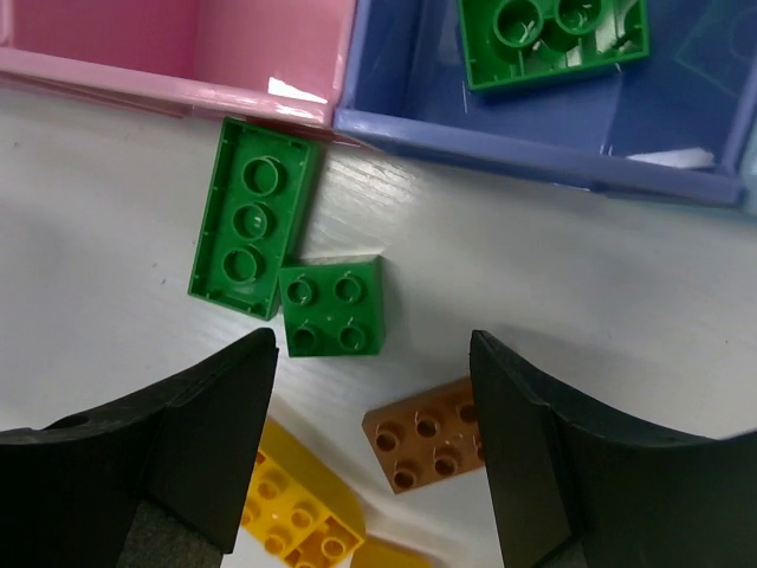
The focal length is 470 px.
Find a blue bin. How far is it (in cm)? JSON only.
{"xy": [658, 129], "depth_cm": 11.4}
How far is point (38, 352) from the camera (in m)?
0.19
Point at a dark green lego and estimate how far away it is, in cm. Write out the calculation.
Pixel: (266, 170)
Edges: (225, 305), (275, 132)
Size in the image = sqrt((275 - 225)^2 + (305 - 132)^2) = 180 px
True size ≈ 6.3 cm
Distance from the camera = focal length * true size / size in the image = 470 * 6.3 / 180 = 16.4 cm
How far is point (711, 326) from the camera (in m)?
0.16
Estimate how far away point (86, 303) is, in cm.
18.6
